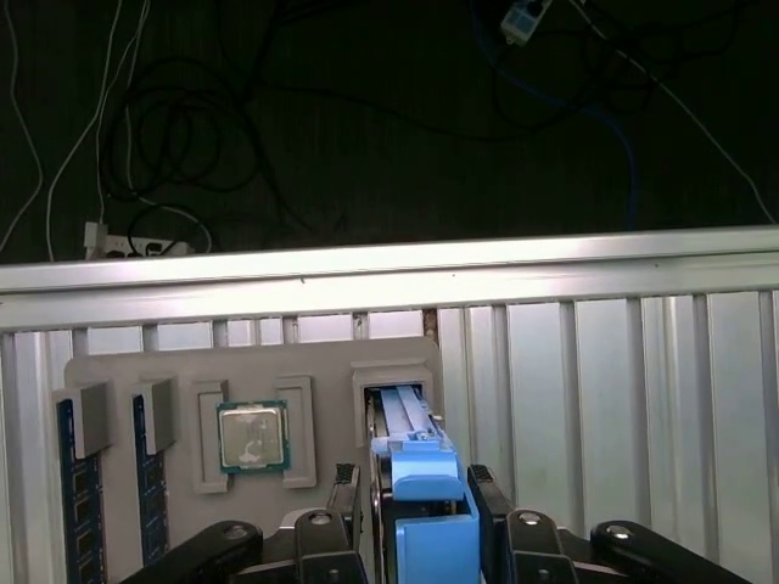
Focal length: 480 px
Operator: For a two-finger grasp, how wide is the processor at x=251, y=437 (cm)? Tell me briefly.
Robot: The true width of the processor at x=251, y=437 is 3.6 cm.
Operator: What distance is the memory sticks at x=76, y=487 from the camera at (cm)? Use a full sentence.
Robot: The camera is separated from the memory sticks at x=76, y=487 by 24.3 cm.
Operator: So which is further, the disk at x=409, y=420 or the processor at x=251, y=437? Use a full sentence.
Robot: In this photo, of the disk at x=409, y=420 and the processor at x=251, y=437, the more distant one is the processor.
